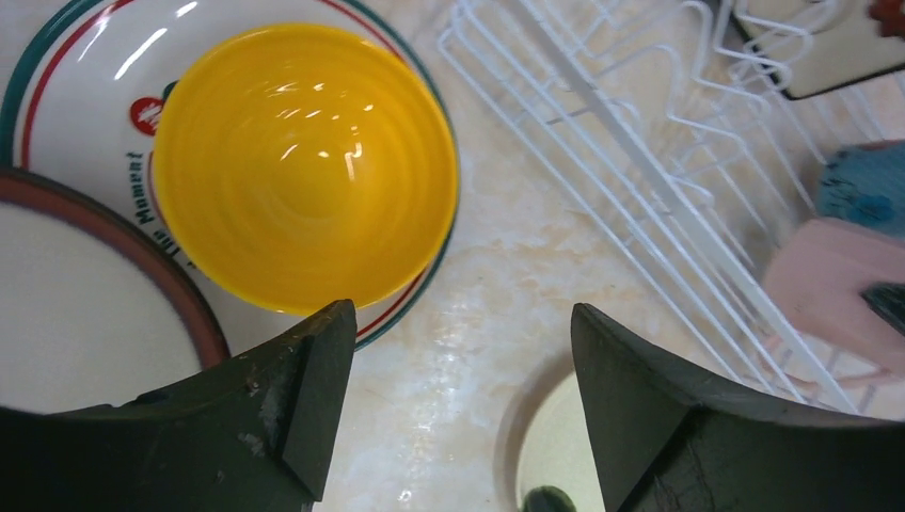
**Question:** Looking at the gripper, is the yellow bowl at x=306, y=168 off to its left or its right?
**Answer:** The yellow bowl is positioned to the gripper's left.

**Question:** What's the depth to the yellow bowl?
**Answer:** The estimated depth of the yellow bowl from the camera is 21.2 centimetres.

